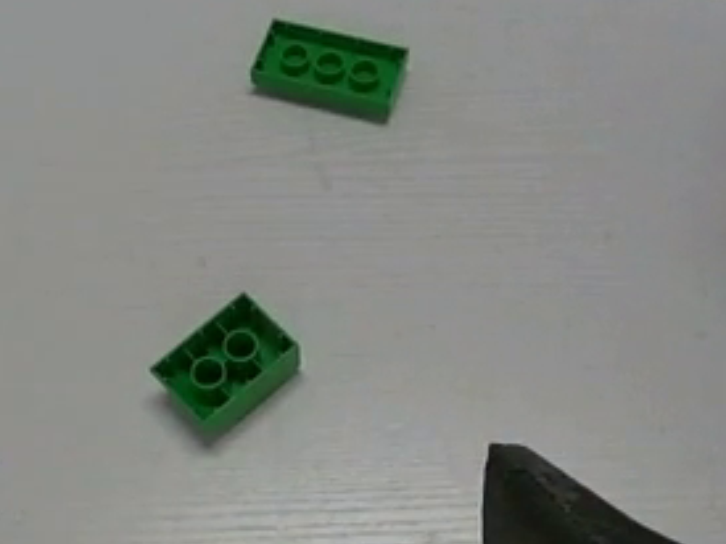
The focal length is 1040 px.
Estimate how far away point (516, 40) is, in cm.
46.8
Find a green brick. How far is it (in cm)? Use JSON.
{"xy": [238, 360], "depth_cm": 38.6}
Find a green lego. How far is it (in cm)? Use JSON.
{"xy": [331, 69], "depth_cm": 45.3}
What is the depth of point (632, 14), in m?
0.471
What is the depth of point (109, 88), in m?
0.472
